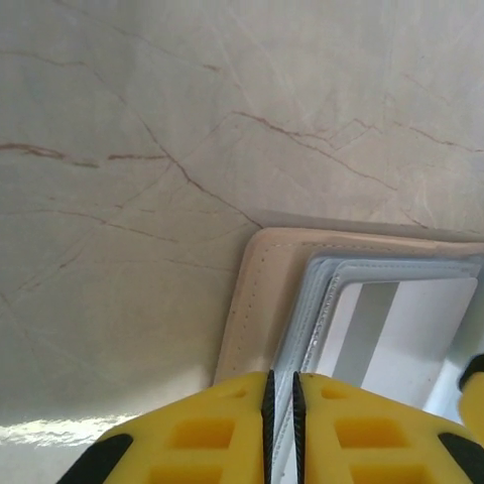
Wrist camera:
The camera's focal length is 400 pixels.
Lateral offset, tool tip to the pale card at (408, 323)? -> 4 cm to the right
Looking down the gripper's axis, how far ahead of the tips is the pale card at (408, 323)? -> ~2 cm
